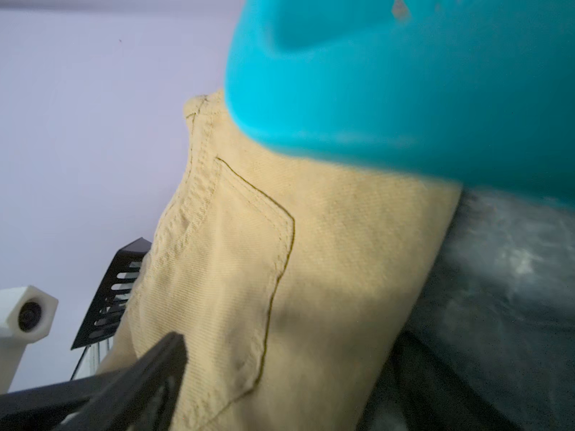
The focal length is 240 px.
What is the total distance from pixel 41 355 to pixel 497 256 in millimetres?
574

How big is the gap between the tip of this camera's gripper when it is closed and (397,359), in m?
0.045

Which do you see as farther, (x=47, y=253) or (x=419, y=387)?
(x=47, y=253)

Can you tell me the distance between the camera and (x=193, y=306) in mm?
144

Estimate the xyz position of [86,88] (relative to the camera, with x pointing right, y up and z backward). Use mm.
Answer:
(-279, 164, -326)

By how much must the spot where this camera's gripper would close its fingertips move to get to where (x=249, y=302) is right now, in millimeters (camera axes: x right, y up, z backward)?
(-18, 9, -25)

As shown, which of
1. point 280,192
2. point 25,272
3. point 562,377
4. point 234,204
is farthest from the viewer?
point 25,272

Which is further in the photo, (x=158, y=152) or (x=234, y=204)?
(x=158, y=152)

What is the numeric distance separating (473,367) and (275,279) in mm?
78

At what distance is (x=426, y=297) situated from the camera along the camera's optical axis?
0.100 meters

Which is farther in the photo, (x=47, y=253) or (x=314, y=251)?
(x=47, y=253)

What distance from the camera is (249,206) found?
0.436 feet

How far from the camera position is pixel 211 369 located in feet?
0.398

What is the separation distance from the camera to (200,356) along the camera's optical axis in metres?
0.128

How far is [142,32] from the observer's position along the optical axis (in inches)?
13.32

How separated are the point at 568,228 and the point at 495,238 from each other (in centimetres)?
1.8

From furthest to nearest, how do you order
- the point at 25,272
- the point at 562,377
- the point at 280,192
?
the point at 25,272, the point at 280,192, the point at 562,377

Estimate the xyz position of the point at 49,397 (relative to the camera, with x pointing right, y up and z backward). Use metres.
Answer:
(-0.121, -0.086, -0.122)

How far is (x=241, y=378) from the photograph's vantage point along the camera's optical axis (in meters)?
0.111

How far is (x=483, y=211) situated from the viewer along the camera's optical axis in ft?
0.312

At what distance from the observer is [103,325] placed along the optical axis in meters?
0.352

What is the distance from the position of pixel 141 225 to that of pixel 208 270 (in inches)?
12.48

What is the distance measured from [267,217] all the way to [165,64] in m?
0.368

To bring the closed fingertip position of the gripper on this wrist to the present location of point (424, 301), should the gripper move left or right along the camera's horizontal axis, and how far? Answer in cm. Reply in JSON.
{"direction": "right", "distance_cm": 5.7}

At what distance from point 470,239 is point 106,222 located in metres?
0.448

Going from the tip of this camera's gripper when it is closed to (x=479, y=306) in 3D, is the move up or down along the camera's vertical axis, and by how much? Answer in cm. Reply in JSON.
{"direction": "up", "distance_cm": 1.9}

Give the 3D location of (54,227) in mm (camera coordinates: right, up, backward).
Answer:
(-337, -17, -343)
